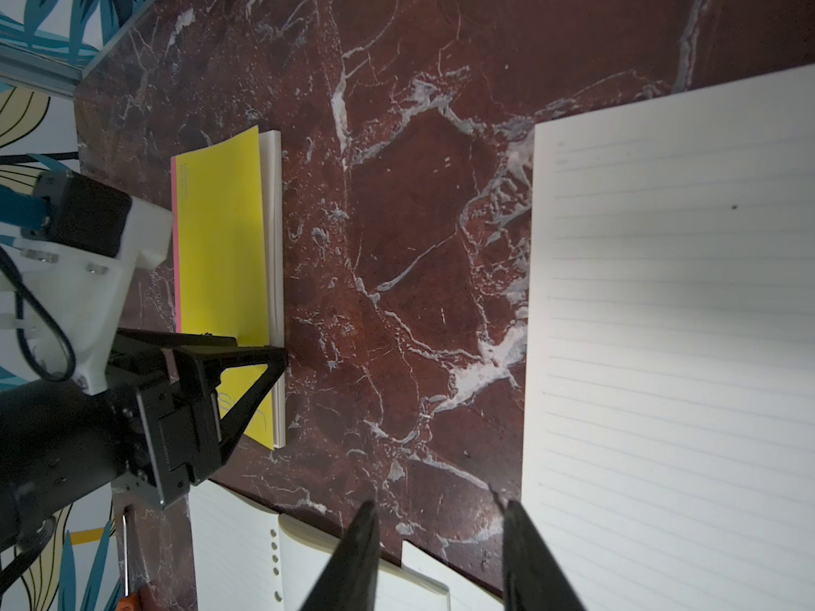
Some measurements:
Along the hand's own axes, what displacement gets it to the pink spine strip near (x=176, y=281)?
25.0 cm to the left, 4.7 cm down, 26.1 cm forward
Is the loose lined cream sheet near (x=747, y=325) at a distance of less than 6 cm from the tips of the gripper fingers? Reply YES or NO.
NO
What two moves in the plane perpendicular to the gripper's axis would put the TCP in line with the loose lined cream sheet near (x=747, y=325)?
10.5 cm to the right, 2.6 cm up
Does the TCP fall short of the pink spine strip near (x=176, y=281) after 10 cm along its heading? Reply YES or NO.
YES
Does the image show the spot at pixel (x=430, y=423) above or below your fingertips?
above
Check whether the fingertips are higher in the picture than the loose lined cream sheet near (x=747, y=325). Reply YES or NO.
NO
